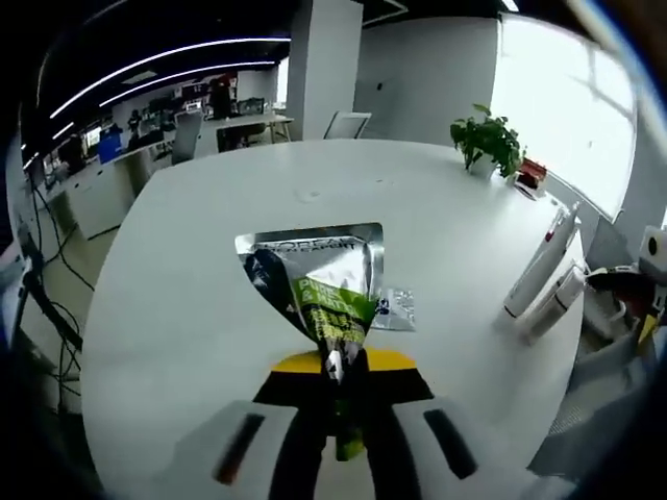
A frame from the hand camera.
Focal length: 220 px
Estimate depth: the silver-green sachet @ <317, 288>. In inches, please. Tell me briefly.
It's roughly 4.8 in from the lens.

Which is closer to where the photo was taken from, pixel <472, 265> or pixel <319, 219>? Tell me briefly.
Pixel <472, 265>, I think.

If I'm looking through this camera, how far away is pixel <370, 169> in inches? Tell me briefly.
Its depth is about 26.2 in.

